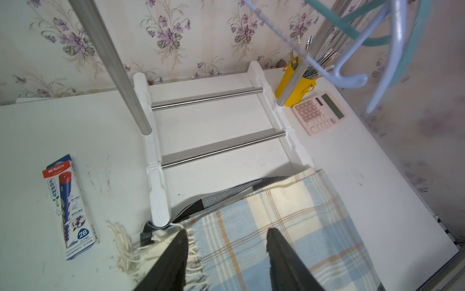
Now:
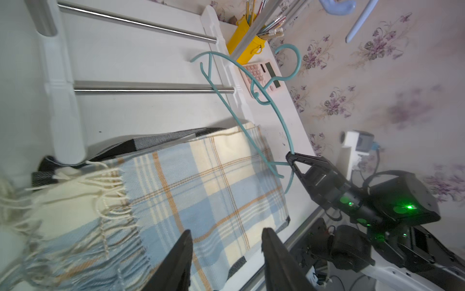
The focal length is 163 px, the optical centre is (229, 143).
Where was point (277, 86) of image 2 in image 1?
[340, 116]
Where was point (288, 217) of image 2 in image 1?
[380, 286]
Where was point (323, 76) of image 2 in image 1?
[406, 90]
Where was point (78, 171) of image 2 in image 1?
[165, 233]
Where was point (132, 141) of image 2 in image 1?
[200, 201]
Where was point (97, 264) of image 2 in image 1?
out of view
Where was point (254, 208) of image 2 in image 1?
[326, 271]
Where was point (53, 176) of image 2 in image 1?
[151, 238]
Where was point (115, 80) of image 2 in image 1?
[187, 150]
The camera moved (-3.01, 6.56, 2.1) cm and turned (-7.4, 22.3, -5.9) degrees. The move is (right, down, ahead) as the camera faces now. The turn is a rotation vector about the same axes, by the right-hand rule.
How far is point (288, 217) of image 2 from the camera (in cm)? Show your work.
Match in image 1: (380, 286)
Lens distortion: small, but non-square pixels can throw off triangulation
Depth by eye ≈ 46.7 cm
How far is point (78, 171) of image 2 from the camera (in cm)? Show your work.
Match in image 1: (165, 233)
Lens distortion: small, but non-square pixels can throw off triangulation
Depth by eye ≈ 23.2 cm
